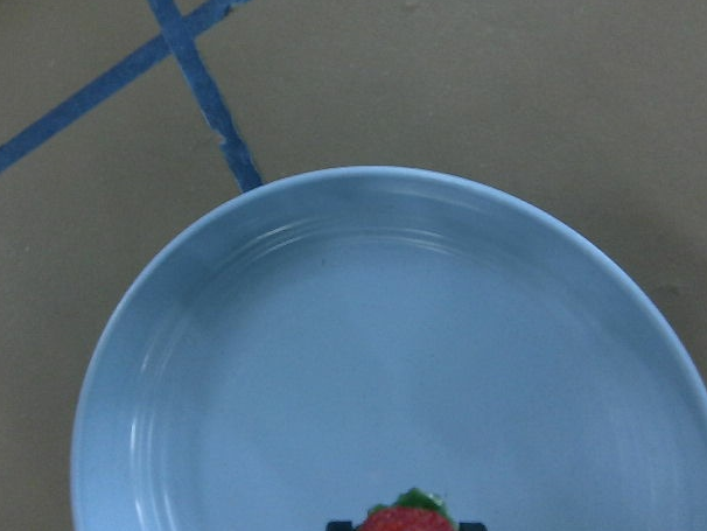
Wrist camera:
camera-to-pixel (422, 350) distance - 7.0 in
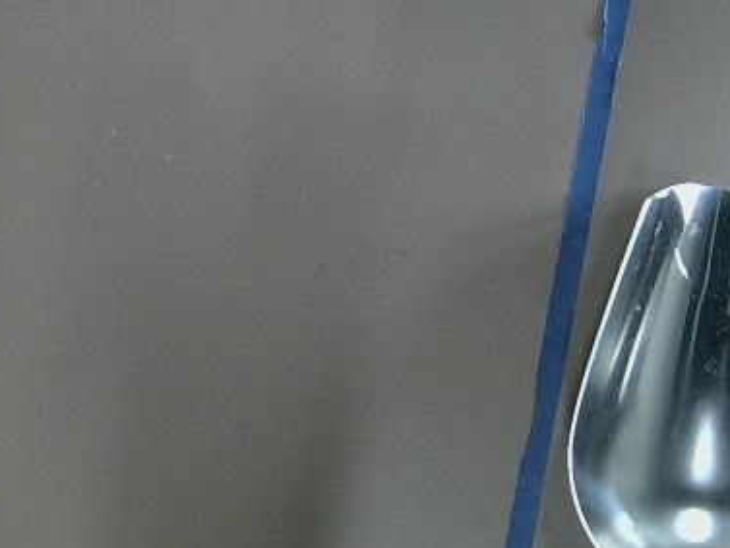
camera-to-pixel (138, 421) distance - 13.6 in
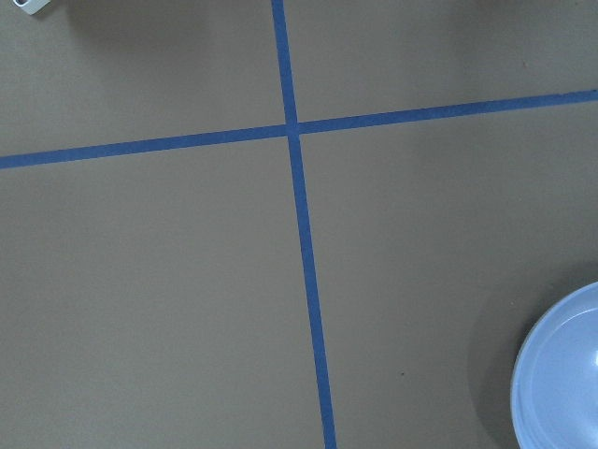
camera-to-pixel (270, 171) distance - 14.1 in
